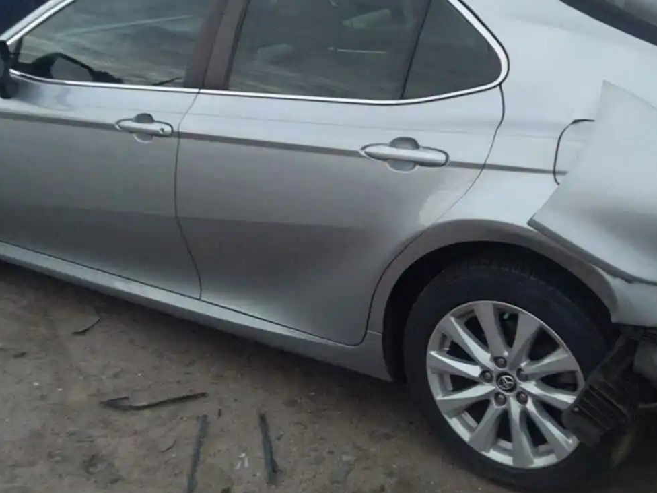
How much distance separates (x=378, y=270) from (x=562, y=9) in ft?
3.22

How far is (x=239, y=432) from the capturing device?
362 cm

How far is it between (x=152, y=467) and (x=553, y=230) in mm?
1603

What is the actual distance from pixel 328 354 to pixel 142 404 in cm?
77

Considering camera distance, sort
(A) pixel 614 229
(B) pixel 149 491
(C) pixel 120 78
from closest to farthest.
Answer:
(A) pixel 614 229 < (B) pixel 149 491 < (C) pixel 120 78

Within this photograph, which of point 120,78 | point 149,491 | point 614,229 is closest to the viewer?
point 614,229

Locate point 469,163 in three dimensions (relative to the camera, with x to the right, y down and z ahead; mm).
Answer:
(415, -243, 2972)

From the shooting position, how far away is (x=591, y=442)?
9.30ft

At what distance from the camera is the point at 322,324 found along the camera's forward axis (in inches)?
138

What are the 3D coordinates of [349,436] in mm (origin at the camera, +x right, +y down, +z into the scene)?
(75, 664, 3598)

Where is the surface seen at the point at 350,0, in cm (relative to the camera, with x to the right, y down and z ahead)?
(7, -84, 345)

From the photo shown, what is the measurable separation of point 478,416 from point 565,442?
0.33 metres

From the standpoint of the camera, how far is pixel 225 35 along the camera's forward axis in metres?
3.68

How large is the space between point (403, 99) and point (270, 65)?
604 millimetres

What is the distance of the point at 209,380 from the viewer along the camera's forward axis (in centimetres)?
398

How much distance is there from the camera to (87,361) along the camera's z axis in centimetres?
415

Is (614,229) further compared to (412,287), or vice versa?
(412,287)

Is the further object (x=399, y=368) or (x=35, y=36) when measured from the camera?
(x=35, y=36)

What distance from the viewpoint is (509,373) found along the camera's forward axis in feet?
10.0

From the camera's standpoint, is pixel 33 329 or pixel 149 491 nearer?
pixel 149 491

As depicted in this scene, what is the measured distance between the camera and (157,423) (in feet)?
12.1

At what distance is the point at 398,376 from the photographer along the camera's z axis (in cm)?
352

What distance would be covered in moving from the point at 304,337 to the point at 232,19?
117 centimetres
